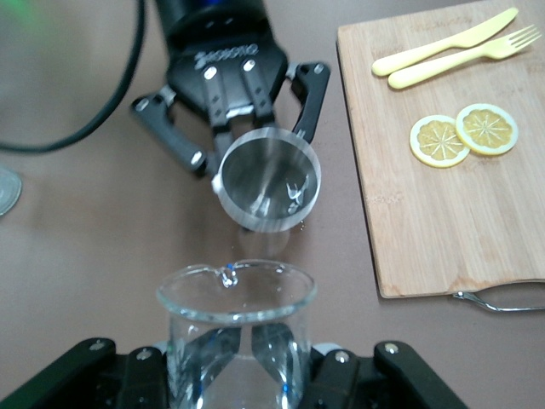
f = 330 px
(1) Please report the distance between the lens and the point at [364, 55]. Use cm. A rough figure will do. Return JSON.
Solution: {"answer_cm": 39}
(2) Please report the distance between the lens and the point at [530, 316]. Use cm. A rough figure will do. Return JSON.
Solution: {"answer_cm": 28}
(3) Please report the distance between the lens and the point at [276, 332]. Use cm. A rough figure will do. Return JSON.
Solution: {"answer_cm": 10}
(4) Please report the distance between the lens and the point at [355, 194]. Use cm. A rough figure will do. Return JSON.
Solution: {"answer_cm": 35}
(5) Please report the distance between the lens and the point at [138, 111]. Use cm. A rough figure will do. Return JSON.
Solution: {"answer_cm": 21}
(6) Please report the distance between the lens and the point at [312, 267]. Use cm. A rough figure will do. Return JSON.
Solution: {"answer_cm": 33}
